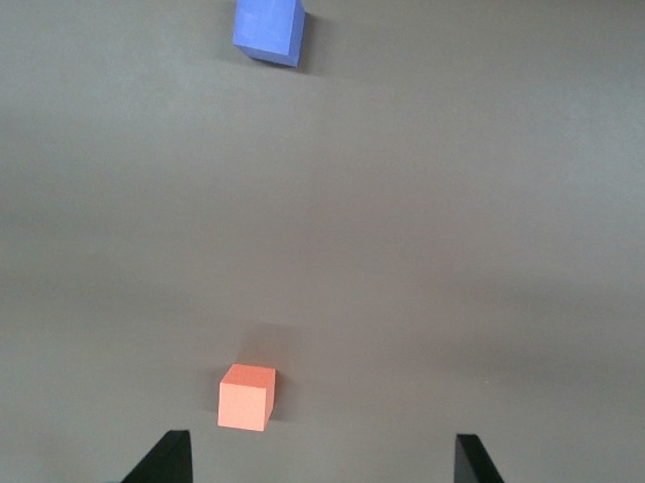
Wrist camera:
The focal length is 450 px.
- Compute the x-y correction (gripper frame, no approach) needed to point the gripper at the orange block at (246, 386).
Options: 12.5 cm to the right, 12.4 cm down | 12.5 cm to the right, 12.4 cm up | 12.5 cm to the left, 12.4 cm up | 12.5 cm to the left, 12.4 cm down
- 12.5 cm to the left, 12.4 cm down
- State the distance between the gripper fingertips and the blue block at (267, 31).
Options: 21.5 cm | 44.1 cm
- 44.1 cm
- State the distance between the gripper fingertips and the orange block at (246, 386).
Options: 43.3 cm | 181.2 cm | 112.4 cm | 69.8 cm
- 43.3 cm
